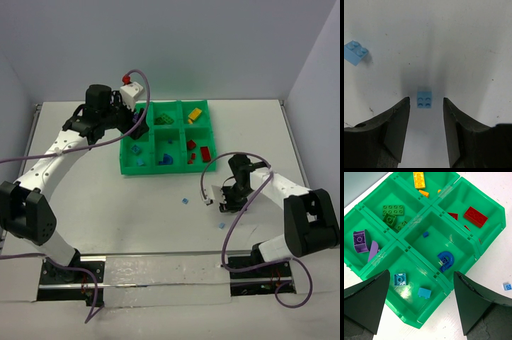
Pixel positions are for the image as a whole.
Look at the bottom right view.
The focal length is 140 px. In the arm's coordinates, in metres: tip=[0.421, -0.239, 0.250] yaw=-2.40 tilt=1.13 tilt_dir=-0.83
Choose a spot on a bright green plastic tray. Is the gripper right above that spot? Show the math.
Bright green plastic tray: at (493, 237)
Going straight down, the gripper lands at: (425, 284)
Gap right in the image: about 0.184 m
Gap up in the image: about 0.126 m
Image right, in the arm's axes = (cos(yaw), sin(yaw)) = (cos(-2.40), sin(-2.40)) = (-0.737, -0.675)
Image up, in the arm's axes = (-sin(yaw), cos(yaw)) = (0.675, -0.737)
Move = gap right * image right + gap up * image up = 0.184 * (-0.737, -0.675) + 0.126 * (0.675, -0.737) = (-0.051, -0.217) m
Goal = tip + move = (0.421, -0.239) + (-0.051, -0.217) = (0.370, -0.456) m
Distance to move = sqrt((-0.051)^2 + (-0.217)^2) = 0.223 m
Lined up (within 0.02 m)? 0.223 >= 0.02, so no
